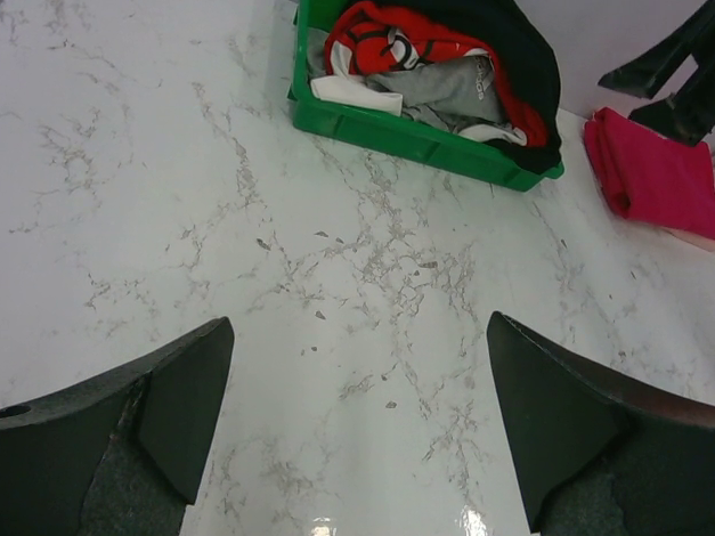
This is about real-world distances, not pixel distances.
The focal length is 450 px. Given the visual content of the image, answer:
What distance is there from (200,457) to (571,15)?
780mm

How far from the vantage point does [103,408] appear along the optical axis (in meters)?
0.076

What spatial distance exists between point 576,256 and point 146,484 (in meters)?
0.631

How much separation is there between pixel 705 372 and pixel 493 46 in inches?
20.50

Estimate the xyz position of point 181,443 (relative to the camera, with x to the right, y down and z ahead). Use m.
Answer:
(-0.042, 0.042, 0.107)

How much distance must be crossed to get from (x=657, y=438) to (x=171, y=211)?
41.7cm

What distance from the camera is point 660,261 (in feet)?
2.260

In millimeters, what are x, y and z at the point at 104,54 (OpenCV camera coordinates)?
(-266, -224, 469)

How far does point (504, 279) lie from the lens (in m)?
0.535

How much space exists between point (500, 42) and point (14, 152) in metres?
0.493

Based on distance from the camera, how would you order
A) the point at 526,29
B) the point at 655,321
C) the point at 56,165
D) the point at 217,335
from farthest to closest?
the point at 655,321, the point at 526,29, the point at 56,165, the point at 217,335

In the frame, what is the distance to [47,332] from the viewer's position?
1.072 ft

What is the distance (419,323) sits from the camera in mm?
457

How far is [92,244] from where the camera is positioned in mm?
370

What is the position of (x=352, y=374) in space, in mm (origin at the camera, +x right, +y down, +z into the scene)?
(-4, 96, 403)

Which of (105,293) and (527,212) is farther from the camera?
(527,212)

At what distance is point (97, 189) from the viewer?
39.5 cm

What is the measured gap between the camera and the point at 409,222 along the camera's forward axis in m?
0.520

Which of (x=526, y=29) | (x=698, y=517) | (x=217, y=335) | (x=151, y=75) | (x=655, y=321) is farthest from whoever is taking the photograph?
(x=655, y=321)

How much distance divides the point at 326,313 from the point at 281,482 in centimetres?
15.1

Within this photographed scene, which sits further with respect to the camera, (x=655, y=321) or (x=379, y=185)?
(x=655, y=321)

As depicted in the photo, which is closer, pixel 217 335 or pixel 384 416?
pixel 217 335

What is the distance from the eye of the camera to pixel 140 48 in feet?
1.616
